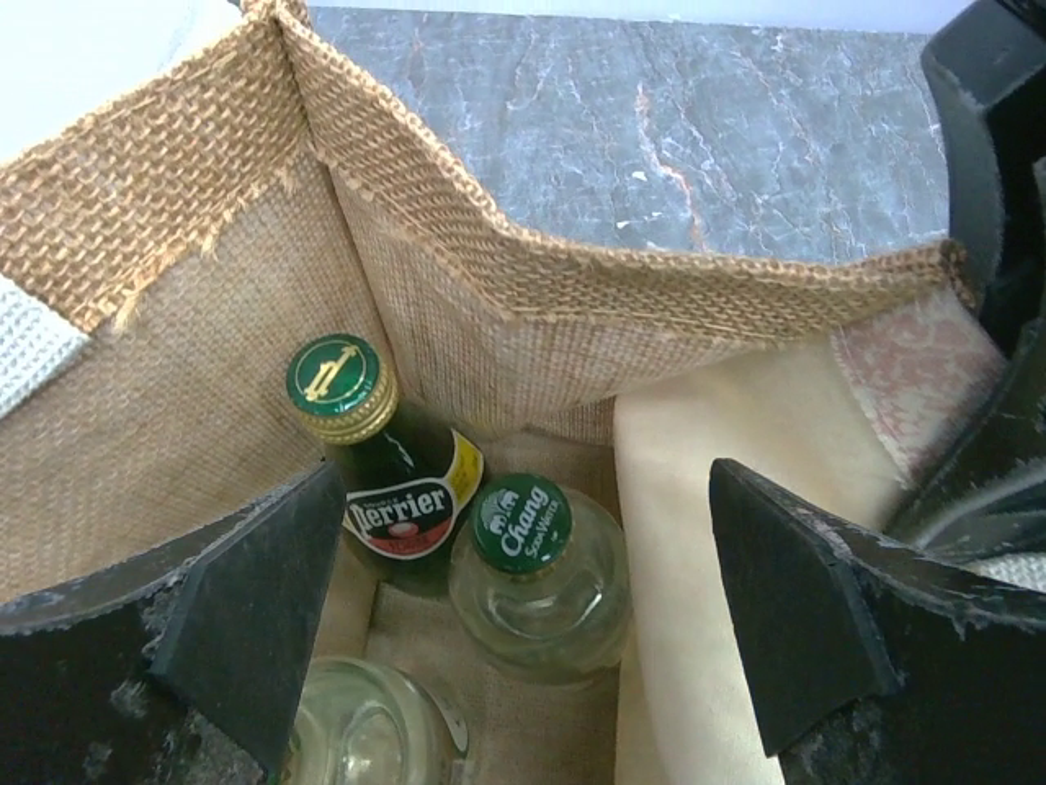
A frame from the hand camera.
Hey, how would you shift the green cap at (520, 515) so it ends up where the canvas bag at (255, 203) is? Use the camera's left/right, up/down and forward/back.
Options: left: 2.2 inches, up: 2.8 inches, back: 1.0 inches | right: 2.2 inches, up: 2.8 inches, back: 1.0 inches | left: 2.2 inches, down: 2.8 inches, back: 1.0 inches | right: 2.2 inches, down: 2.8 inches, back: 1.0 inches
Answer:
left: 2.2 inches, up: 2.8 inches, back: 1.0 inches
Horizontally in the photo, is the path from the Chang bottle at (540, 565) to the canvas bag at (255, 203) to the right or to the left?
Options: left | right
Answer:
left
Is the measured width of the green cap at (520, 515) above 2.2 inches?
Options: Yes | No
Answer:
No
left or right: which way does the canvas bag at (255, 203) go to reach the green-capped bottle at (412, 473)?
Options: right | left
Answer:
right
